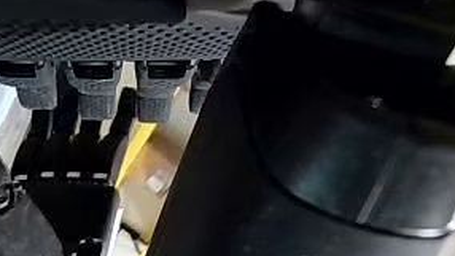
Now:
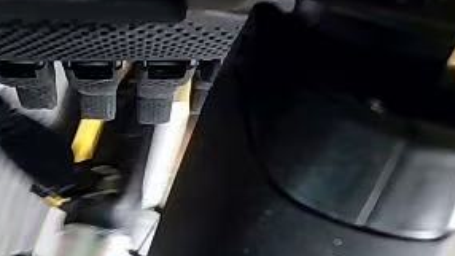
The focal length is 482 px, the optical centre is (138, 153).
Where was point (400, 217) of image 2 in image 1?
on the gripper
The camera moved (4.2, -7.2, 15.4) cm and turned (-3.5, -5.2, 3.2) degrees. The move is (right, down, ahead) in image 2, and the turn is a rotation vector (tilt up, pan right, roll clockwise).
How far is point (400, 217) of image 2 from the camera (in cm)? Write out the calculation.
Same point in image 1: it moves with the camera, so can't triangulate
Depth by eye ≈ 6.5 cm
